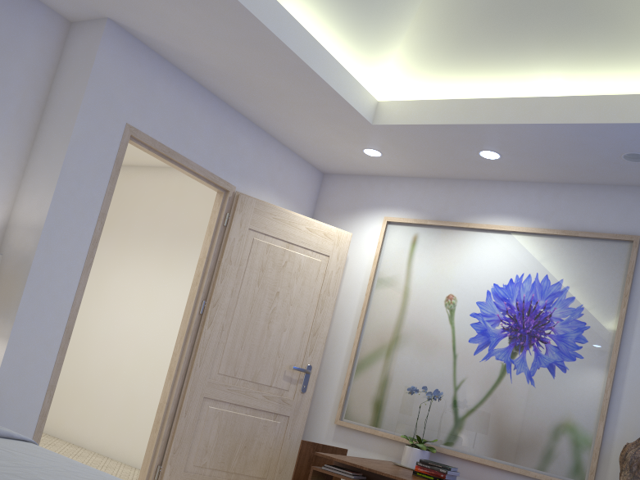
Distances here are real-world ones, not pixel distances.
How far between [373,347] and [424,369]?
0.41 meters

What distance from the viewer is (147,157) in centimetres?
631

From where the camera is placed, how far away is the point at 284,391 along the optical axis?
4702mm

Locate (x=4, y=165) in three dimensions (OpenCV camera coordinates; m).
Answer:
(-1.60, -0.38, 3.75)

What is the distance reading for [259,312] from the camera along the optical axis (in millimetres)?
4671

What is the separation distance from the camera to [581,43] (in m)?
3.64

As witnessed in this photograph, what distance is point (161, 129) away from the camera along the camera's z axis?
418cm

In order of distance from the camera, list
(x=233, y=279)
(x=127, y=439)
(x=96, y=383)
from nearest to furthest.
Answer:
(x=233, y=279)
(x=127, y=439)
(x=96, y=383)

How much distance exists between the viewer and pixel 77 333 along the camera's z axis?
6.45m

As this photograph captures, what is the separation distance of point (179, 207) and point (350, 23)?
9.16 ft

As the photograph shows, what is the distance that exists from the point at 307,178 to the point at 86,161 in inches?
75.3

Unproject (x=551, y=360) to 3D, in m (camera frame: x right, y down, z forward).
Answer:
(1.34, 0.70, 4.15)

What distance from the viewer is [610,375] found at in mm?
3932

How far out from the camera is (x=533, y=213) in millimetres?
4510

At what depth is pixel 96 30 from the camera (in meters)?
3.86

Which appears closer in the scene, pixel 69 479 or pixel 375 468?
pixel 69 479

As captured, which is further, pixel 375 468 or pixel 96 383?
pixel 96 383

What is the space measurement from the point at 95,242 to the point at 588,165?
2.75 m

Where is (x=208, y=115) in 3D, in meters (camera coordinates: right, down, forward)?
(-0.67, -0.75, 4.48)

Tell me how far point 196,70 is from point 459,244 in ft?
6.38

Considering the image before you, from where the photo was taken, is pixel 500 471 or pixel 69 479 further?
pixel 500 471

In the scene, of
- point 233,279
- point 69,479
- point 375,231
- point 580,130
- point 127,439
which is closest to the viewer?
point 69,479

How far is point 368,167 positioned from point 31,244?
2362 mm
